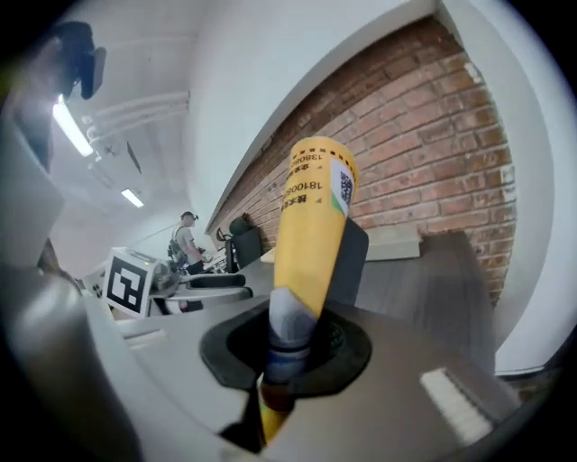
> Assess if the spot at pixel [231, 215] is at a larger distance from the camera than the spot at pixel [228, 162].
yep
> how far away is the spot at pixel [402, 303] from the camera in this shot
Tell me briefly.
Depth: 0.23m.
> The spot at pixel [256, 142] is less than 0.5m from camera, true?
nope
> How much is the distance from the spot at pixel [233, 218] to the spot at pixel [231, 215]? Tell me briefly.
~0.06m
